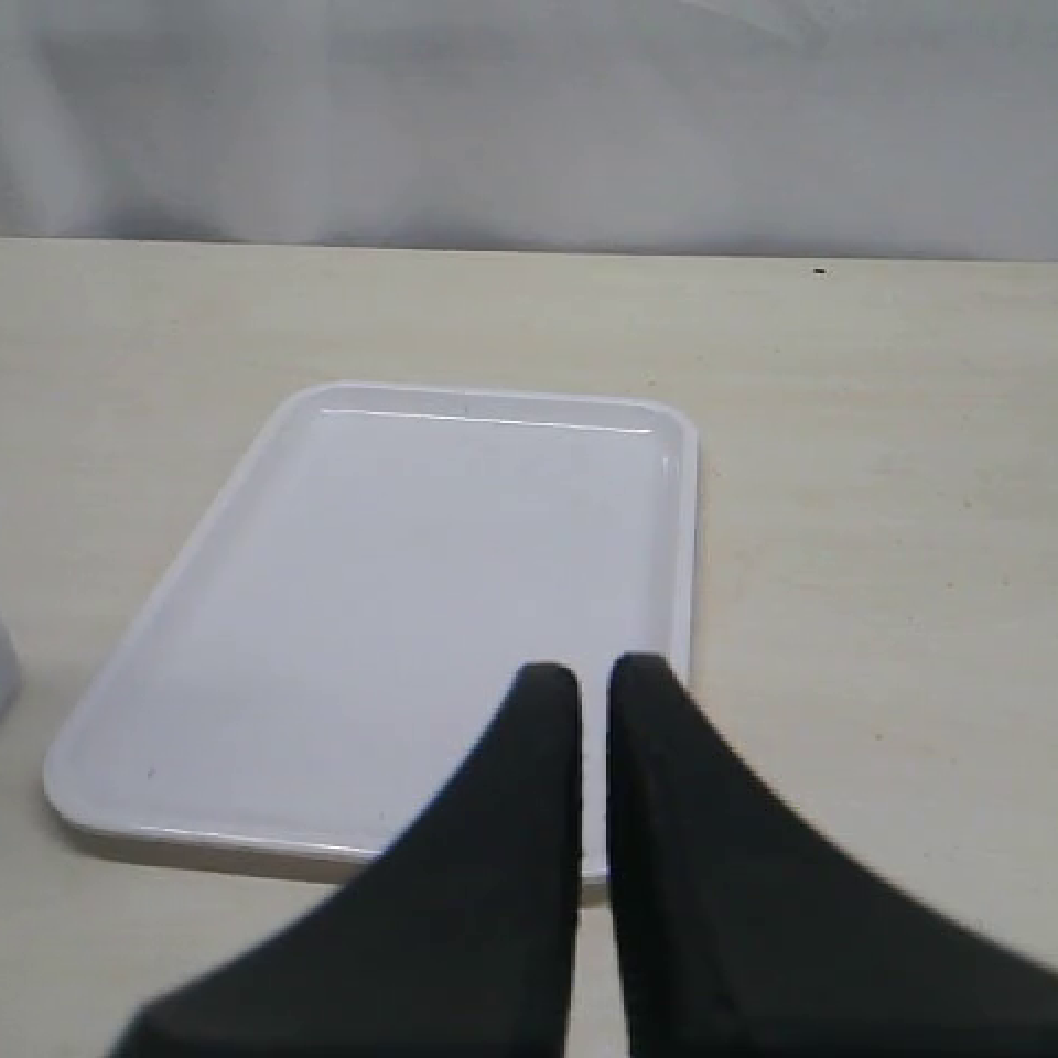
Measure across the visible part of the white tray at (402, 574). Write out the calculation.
Real size ≈ 20.5 cm
Edges: (141, 611), (690, 652)
Size in the image = √((690 - 141)² + (652 - 611)²) = 551 px
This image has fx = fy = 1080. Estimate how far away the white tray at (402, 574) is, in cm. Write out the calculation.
Distance = focal length × real size / size in the image = 1080 × 20.5 / 551 = 40.2 cm
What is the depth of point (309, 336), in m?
0.611
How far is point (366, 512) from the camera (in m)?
0.475
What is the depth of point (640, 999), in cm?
9.0
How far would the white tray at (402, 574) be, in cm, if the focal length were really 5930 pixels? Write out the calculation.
Distance = focal length × real size / size in the image = 5930 × 20.5 / 551 = 220.6 cm
